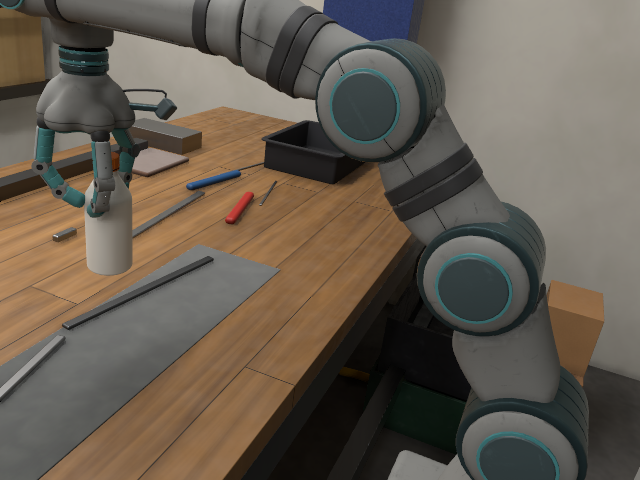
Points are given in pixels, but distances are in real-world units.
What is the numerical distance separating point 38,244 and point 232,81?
1.79 meters

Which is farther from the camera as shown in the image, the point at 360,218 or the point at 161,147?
the point at 161,147

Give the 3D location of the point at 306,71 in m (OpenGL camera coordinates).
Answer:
(-0.012, 0.153, -0.537)

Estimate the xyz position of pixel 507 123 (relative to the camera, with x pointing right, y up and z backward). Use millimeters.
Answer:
(784, 487, -2470)

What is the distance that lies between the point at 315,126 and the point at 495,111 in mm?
795

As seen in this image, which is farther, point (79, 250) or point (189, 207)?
point (189, 207)

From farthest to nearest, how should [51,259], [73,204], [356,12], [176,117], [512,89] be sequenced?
1. [176,117]
2. [512,89]
3. [356,12]
4. [51,259]
5. [73,204]

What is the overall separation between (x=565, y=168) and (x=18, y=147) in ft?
9.32

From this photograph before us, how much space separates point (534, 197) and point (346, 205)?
1.14 meters

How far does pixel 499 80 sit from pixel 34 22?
7.756 ft

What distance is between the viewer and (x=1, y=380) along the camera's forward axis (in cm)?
89.8

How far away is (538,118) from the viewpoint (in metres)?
2.42

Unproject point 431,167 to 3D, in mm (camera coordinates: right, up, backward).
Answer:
(98, 63, -517)

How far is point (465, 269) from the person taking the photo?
512 mm

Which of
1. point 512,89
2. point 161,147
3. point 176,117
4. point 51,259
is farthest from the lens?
point 176,117

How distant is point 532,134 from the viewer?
2447 millimetres

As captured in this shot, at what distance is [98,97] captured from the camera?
2.454 ft

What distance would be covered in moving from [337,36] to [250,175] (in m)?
1.40

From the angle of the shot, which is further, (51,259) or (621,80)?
(621,80)

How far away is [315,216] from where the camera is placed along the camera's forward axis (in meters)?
1.65

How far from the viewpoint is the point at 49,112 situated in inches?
28.81

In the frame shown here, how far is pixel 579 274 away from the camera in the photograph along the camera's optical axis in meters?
2.57

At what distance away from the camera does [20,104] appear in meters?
3.23
